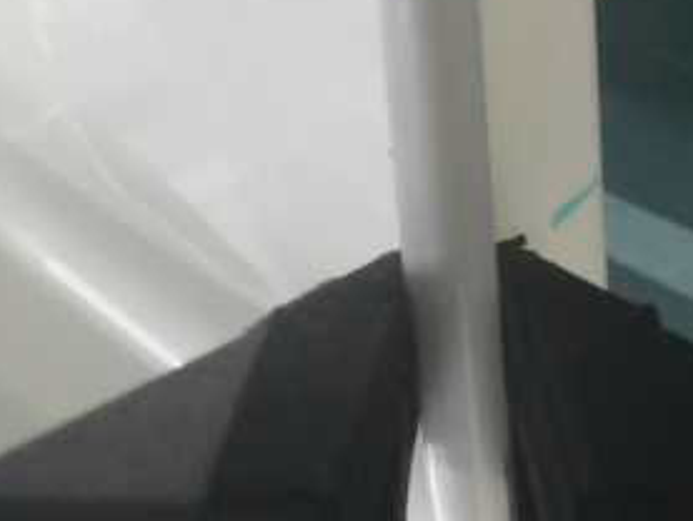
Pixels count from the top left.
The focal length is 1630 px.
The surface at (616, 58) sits 9.9 inches from the camera.
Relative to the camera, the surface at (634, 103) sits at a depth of 9.9 inches.
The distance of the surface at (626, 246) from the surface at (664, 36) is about 1.5 inches.
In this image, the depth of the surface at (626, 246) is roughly 10.4 inches.
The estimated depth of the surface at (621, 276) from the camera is 10.5 inches.
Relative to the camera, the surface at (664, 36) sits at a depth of 9.4 inches.
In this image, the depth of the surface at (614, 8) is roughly 9.7 inches.
